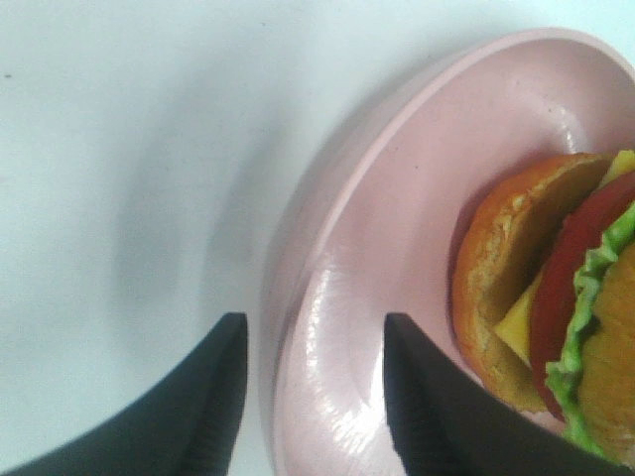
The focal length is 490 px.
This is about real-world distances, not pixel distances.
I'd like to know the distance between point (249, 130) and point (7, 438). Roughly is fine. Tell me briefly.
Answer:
Straight line: 0.10 m.
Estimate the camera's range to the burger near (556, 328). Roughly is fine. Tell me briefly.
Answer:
Close to 0.15 m.
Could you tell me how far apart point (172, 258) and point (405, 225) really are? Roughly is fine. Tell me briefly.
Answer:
I'd say 0.08 m.
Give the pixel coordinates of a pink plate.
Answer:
(397, 198)
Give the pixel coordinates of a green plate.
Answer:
This photo doesn't show any green plate.
